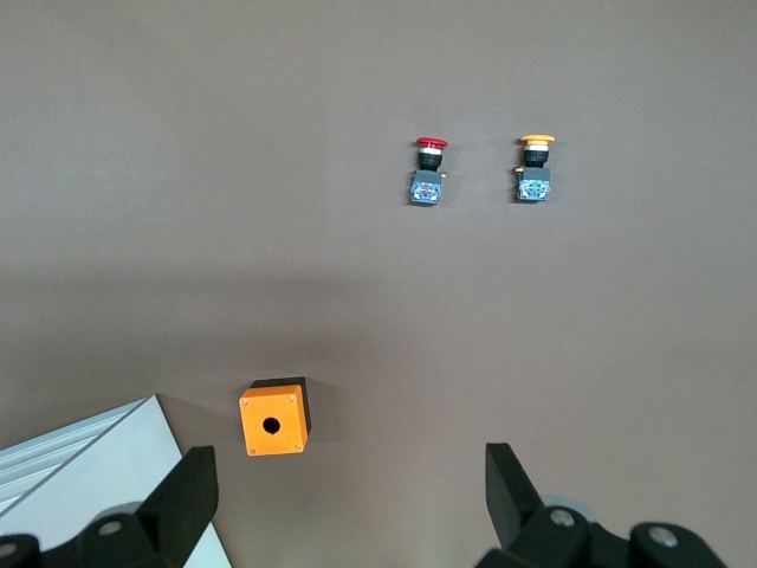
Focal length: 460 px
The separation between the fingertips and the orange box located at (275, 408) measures 43.0 centimetres.
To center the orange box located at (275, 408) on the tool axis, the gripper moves 11.7 centimetres to the left and 13.8 centimetres down.
